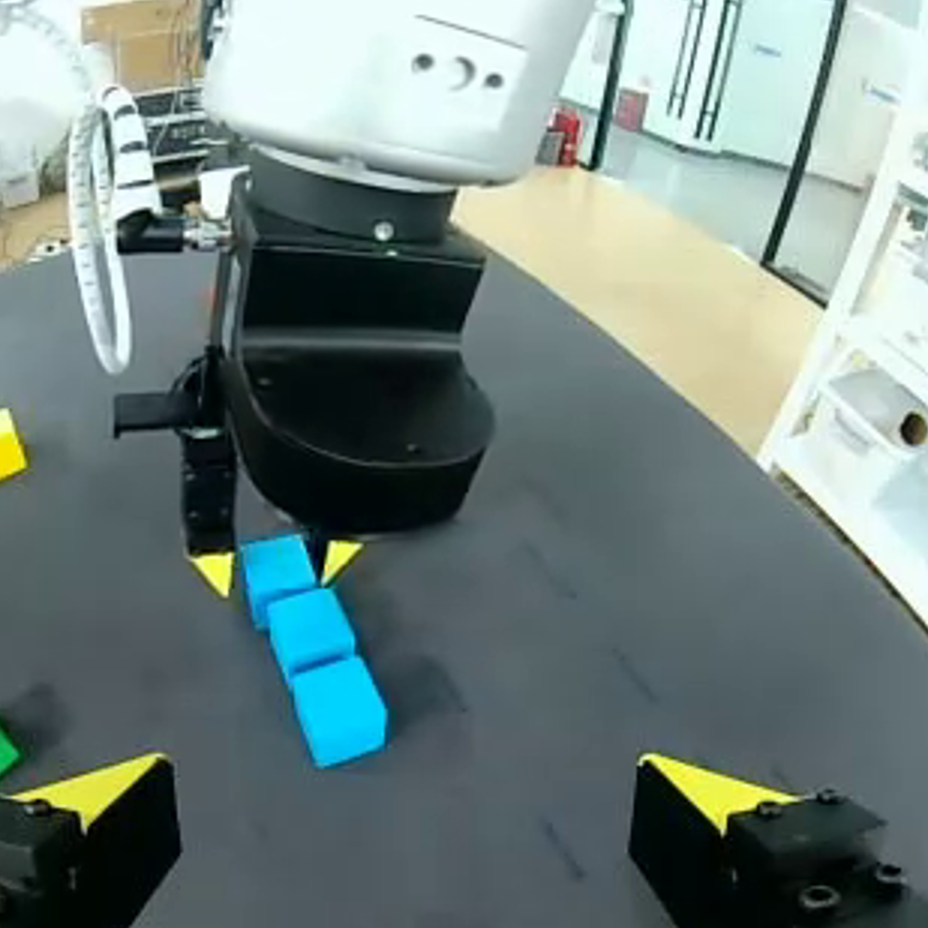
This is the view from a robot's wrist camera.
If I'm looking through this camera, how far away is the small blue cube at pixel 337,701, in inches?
Its depth is about 9.4 in.
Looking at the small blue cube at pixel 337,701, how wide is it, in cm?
About 3.2 cm.
